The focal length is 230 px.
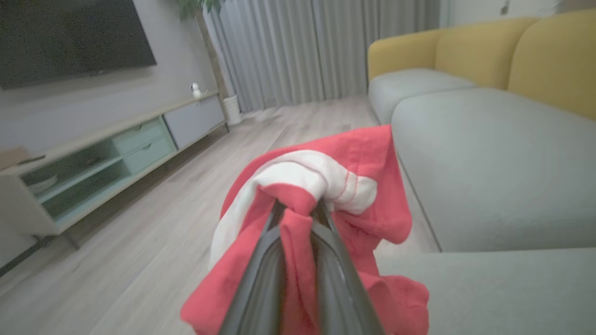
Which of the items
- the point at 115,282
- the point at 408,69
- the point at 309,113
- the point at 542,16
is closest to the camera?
the point at 115,282

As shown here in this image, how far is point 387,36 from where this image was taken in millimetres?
2961

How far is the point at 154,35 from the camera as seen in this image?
7.243ft

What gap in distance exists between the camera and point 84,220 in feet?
5.016

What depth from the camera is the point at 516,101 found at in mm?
917

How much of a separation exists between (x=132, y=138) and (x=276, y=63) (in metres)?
2.443

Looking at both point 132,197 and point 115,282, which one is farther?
point 132,197

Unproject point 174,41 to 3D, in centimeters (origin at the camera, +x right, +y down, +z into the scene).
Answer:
(-138.5, -152.4, 246.4)

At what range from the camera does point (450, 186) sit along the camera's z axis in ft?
2.042

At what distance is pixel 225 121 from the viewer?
275.7 cm

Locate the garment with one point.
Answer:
(368, 157)

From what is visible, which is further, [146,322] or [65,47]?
[65,47]

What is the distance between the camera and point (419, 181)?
858mm

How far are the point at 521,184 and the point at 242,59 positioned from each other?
3.706 m

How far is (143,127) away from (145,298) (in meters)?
1.307

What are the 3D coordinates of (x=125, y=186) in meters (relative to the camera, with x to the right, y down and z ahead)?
(-1.167, 0.056, 1.494)

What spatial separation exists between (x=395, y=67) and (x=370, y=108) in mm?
463

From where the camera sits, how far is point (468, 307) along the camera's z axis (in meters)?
0.285
